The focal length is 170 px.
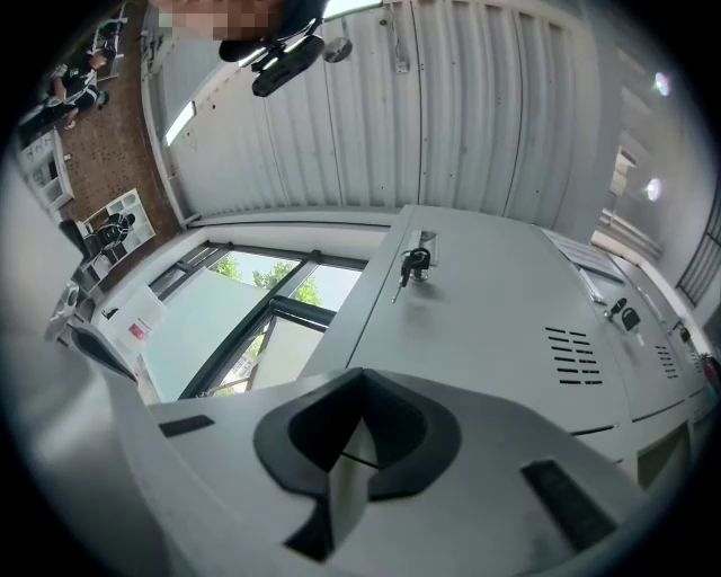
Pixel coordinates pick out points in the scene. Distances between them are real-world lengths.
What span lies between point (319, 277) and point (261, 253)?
1034 millimetres

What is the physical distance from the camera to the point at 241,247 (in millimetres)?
2205

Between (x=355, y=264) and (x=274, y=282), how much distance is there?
0.83m

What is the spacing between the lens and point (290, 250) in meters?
1.88

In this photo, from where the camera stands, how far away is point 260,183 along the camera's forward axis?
1.75 m

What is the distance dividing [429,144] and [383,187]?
0.52 m

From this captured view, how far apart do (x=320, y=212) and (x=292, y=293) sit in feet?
2.66

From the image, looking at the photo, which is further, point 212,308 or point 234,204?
point 234,204

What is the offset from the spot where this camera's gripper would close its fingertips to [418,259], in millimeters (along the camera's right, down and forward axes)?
(66, -78, 61)

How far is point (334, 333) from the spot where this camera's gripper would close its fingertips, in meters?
0.04

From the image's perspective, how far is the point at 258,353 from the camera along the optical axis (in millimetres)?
1091

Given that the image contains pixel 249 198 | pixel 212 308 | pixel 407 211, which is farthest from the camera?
pixel 249 198

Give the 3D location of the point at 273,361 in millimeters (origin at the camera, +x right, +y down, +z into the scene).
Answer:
(-611, 535, 1050)

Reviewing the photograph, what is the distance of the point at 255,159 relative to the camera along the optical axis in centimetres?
154.4

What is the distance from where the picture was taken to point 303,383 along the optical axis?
0.272 ft

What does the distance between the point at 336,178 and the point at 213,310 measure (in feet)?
5.66

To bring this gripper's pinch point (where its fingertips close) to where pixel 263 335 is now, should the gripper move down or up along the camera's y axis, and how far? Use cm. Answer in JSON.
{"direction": "down", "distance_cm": 32.8}

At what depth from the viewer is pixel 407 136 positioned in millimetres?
1036

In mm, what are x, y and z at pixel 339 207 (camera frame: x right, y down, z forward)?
(-208, -750, 1574)

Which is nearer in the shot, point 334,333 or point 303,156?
point 334,333

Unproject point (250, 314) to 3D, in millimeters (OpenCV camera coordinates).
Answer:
(-785, 217, 1078)

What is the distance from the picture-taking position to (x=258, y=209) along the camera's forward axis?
2017 millimetres

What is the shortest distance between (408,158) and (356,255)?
0.94 meters

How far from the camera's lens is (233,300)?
1.40 meters

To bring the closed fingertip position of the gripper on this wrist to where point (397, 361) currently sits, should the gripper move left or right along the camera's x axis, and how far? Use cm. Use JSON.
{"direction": "right", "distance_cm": 3.4}

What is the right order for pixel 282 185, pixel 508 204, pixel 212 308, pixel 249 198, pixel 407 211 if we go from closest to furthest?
pixel 407 211
pixel 508 204
pixel 212 308
pixel 282 185
pixel 249 198
